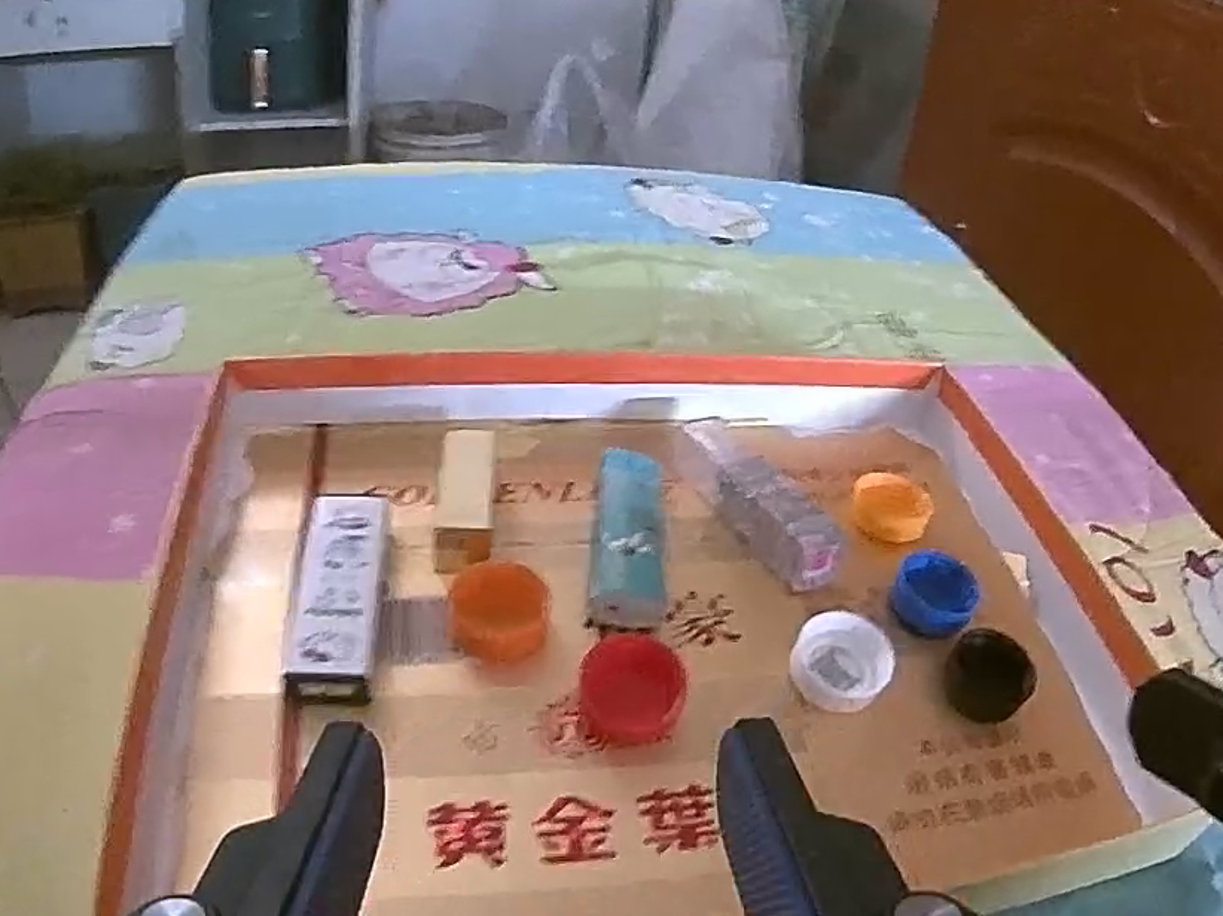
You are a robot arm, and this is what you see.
[request] Which way, right or left, is the wrong direction to pan the camera to centre the blue cap at (933, 598)?
[reply] Left
[request] Would pushing the blue cap at (933, 598) toward the orange cap at (494, 598) send it rightward in this image?
[reply] No
[request] Which piece, left or right, would the white cap at (842, 659) land in if the picture were sliced top to bottom at a point between the white cap at (842, 659) and the orange cap at (494, 598)?
[reply] Right
[request] The white cap at (842, 659) sits toward which compass direction, west or east, if this photo was taken with the camera level and looking south?
[reply] West
